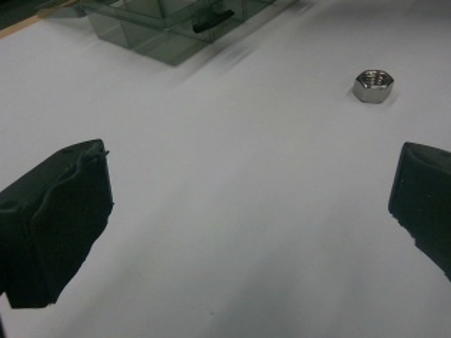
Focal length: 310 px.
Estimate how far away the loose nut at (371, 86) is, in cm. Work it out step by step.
Actual size ~ 2.4 cm
Endpoints: (353, 86), (391, 86)
Apparent size = 391 - 353 = 38 px
Distance = focal length * actual size / apparent size = 310 * 2.4 / 38 = 19.6 cm
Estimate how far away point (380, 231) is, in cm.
14.3
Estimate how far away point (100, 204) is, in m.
0.09
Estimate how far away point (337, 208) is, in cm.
15.4
